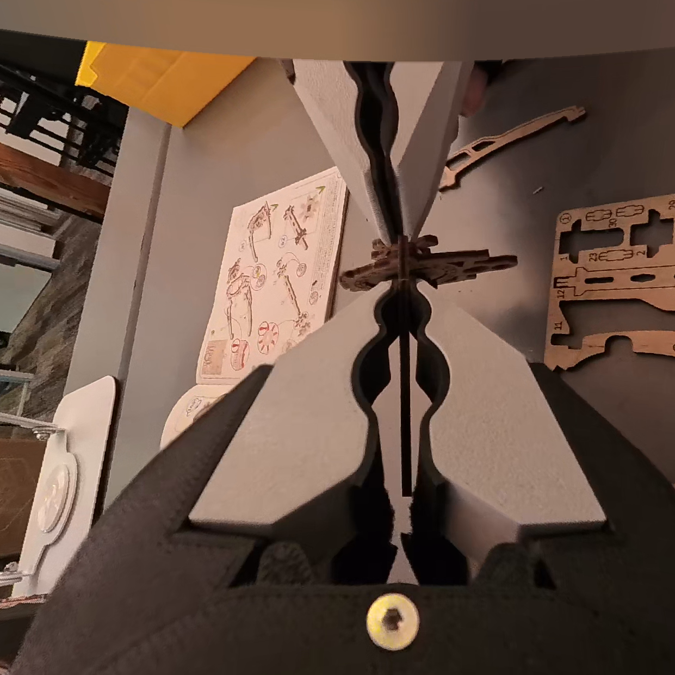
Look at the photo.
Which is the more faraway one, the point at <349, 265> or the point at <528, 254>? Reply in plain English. That would be the point at <349, 265>.
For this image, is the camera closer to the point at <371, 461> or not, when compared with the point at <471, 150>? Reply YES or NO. YES
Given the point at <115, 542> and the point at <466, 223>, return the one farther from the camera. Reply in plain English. My answer is the point at <466, 223>.
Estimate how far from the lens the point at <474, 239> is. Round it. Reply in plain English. Maybe 0.21 m.
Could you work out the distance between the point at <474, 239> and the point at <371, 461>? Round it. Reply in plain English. They're about 0.16 m apart.
